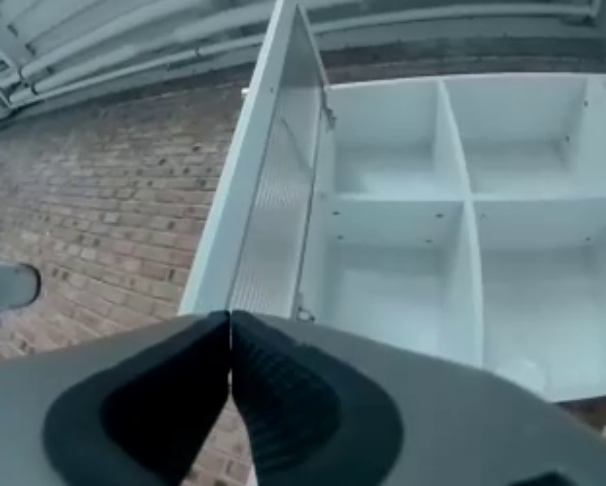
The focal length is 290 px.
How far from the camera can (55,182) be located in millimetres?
1231

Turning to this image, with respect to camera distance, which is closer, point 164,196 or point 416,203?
point 416,203

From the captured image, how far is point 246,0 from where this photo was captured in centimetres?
121.5

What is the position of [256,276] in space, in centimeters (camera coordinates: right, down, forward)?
(-4.7, 3.5, 30.8)

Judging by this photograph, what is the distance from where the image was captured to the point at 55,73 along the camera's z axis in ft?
4.32

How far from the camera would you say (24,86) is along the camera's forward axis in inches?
54.70

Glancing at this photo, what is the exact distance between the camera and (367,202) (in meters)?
0.53

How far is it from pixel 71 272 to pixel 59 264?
0.10 m

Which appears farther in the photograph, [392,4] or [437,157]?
[392,4]

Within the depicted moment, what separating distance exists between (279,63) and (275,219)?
0.21 metres

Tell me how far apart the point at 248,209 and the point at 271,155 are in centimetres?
9.0

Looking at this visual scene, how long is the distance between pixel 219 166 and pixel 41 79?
1793 millimetres

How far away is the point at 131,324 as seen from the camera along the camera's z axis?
856mm

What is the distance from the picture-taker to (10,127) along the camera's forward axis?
176.9 centimetres

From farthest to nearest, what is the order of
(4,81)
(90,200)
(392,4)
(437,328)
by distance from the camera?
1. (4,81)
2. (90,200)
3. (392,4)
4. (437,328)

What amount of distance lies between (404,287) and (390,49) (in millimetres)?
1011

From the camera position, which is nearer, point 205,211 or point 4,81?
point 205,211

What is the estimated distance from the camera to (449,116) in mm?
551

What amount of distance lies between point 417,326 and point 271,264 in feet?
1.47

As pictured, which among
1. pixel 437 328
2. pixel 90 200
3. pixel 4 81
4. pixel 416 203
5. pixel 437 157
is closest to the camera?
pixel 416 203

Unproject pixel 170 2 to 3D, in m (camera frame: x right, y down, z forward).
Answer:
(-0.539, -1.034, 0.912)

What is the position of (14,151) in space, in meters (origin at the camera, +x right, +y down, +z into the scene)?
(-2.253, -0.614, 1.541)

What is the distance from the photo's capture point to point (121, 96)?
1429mm
